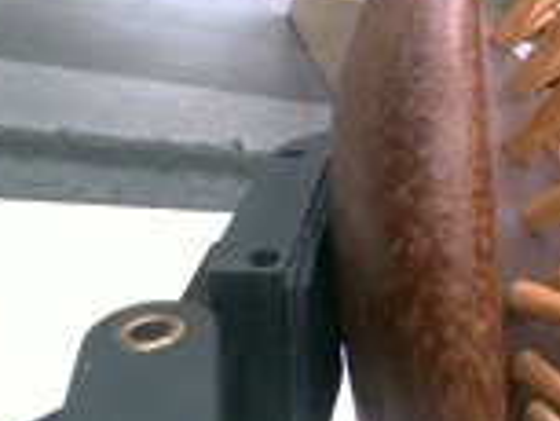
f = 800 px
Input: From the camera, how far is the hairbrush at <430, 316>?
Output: roughly 7.1 centimeters
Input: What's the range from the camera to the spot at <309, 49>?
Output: roughly 195.7 centimeters
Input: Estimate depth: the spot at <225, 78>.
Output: roughly 171.6 centimeters
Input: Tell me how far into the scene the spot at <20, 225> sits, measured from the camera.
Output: roughly 36.4 centimeters
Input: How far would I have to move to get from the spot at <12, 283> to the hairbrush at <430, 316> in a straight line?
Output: roughly 28.0 centimeters
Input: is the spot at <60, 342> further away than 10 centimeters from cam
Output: yes
